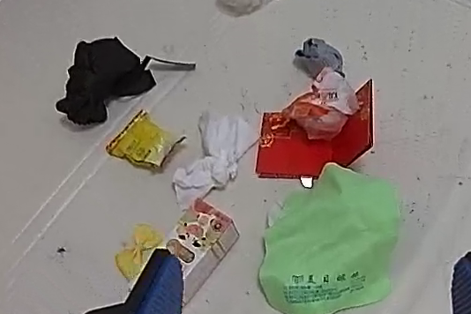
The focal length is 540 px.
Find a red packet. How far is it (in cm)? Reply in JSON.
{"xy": [284, 153], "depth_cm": 60.7}
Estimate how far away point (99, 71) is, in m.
0.605
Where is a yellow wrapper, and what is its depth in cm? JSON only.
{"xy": [142, 141], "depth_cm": 58.9}
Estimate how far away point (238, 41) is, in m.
0.698
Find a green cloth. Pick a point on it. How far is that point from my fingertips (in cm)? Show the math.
Where the fingertips would meet: at (320, 274), depth ≈ 12.9 cm
Green cloth: at (328, 249), depth ≈ 50.3 cm
Forward = object depth − fingertip depth = 50.3 − 12.9 = 37.4 cm
Right of the fingertips ≈ 1.1 cm
Down from the fingertips ≈ 8.0 cm
Distance = √(forward² + right² + down²) = √(37.4² + 1.1² + 8.0²) = 38.3 cm
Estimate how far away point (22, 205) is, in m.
0.566
